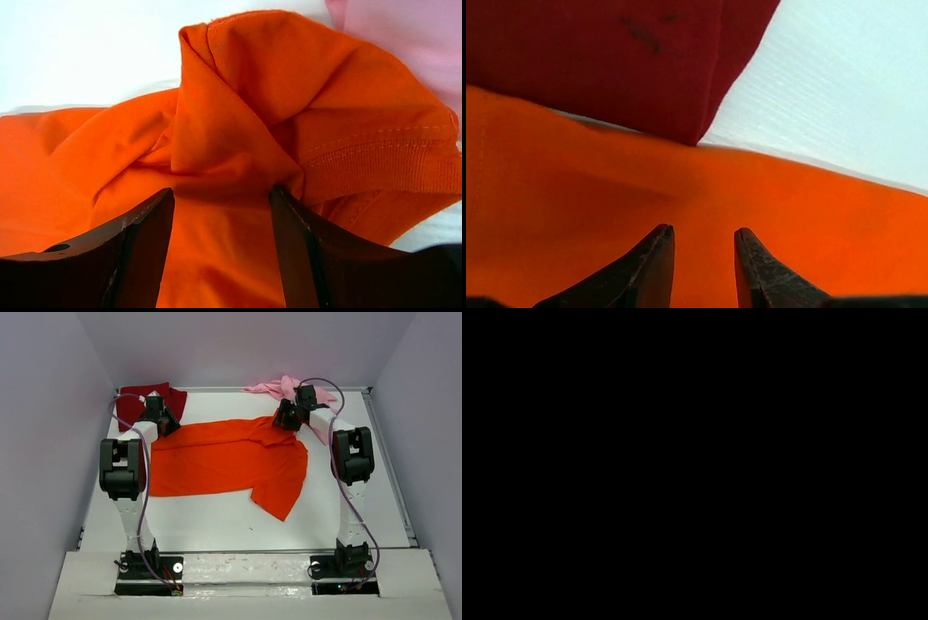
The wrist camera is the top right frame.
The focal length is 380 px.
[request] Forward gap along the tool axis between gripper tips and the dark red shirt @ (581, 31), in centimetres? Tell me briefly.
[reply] 5 cm.
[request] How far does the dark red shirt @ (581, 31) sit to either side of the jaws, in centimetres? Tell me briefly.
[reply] About 4 cm left.
